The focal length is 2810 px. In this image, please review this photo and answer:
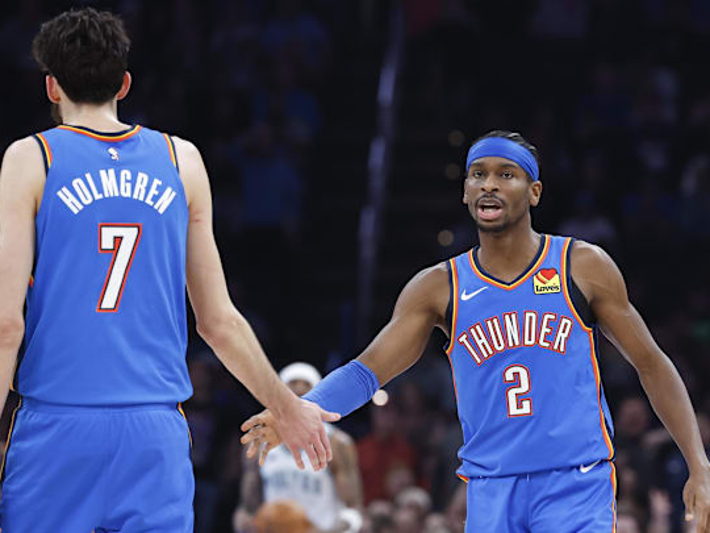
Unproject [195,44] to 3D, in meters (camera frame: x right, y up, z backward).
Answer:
(-1.70, 2.37, -29.97)

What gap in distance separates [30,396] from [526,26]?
2304 centimetres

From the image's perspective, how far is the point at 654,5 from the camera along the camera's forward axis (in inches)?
1215

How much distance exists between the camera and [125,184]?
8.21m

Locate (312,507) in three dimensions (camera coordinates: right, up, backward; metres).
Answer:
(-0.29, -1.61, -18.78)

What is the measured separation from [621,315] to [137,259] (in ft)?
9.98

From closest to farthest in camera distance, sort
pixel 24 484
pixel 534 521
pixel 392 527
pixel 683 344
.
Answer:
pixel 24 484 < pixel 534 521 < pixel 392 527 < pixel 683 344

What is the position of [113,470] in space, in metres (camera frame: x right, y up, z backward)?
(-0.68, -0.57, -7.90)

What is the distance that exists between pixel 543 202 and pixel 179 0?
5775mm

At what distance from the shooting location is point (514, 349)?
10615mm

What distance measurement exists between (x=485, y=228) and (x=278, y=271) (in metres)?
15.8

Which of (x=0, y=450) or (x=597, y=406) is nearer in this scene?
(x=597, y=406)

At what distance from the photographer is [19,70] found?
91.3 feet

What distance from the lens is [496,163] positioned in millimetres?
10944

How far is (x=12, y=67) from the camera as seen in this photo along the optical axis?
27.9 meters

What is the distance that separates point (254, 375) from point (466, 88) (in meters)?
21.2

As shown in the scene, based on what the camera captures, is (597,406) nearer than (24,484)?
No

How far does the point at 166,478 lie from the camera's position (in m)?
8.05

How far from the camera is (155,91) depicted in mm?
28210

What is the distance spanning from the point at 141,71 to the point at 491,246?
18.0 m

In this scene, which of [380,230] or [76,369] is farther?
[380,230]

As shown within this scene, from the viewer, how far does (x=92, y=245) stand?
26.5ft

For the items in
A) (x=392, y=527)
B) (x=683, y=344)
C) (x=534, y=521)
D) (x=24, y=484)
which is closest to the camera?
(x=24, y=484)
